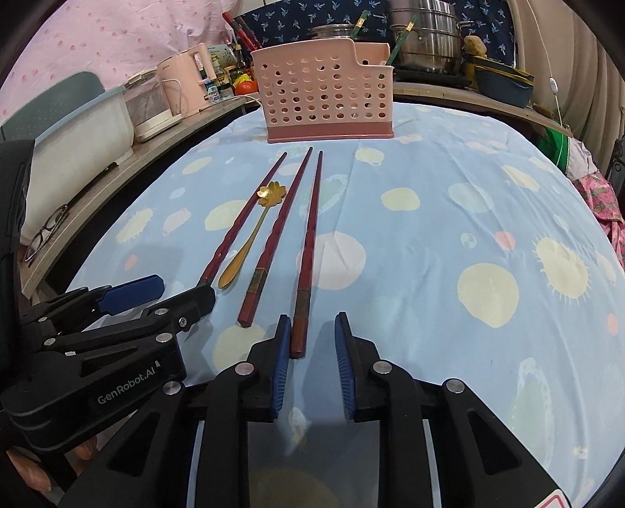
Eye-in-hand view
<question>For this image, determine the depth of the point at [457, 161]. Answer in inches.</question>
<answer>About 8.8 in</answer>
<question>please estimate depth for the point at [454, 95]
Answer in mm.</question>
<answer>About 467 mm</answer>
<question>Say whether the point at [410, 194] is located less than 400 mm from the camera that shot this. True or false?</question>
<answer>True</answer>
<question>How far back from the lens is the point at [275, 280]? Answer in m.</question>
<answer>About 0.153 m</answer>
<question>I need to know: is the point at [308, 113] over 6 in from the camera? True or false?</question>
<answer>True</answer>
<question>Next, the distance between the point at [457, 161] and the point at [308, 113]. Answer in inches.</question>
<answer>About 7.9 in</answer>
